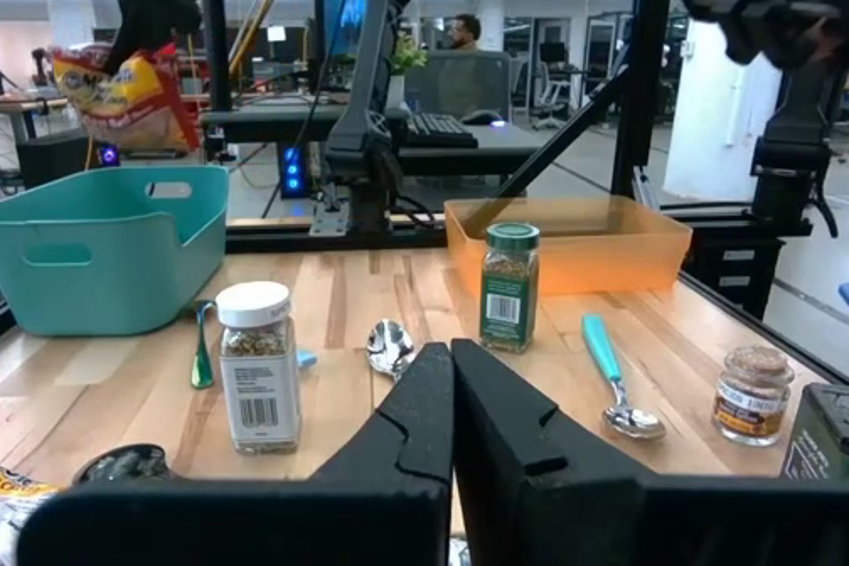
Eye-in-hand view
Is the left half of the image free of the teal handle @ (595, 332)?
=> Yes
To grab the spice jar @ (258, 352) from the side while staying clear of the teal handle, approach from its left or right side, camera's view?
=> Left
